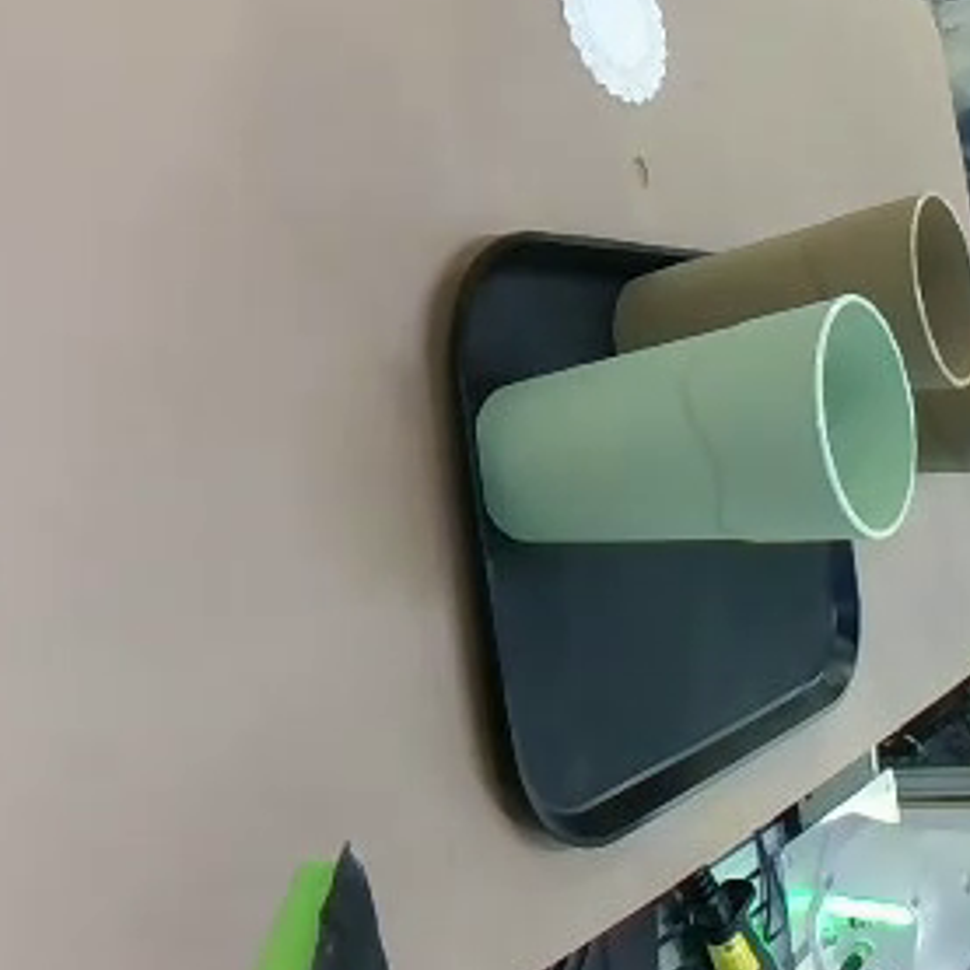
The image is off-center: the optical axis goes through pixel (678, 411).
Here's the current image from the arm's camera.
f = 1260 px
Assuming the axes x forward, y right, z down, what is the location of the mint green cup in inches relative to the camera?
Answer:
(16.5, 1.2, 0.4)
